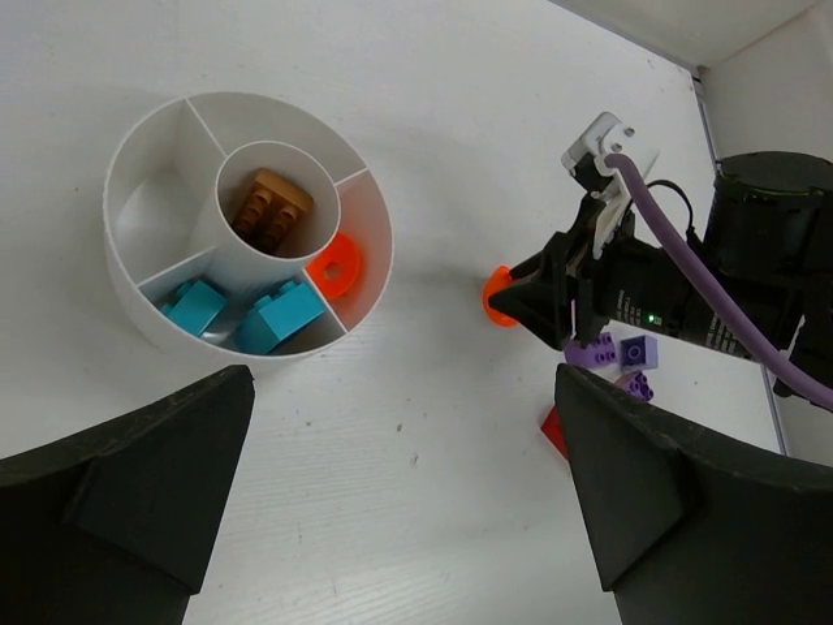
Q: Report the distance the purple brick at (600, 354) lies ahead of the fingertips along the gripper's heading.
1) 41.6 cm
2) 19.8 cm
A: 2)
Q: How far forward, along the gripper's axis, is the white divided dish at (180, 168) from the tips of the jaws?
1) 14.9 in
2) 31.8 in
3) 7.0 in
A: 3)
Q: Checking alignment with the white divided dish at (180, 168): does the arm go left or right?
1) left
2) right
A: 1)
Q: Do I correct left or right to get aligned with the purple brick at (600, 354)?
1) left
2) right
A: 2)
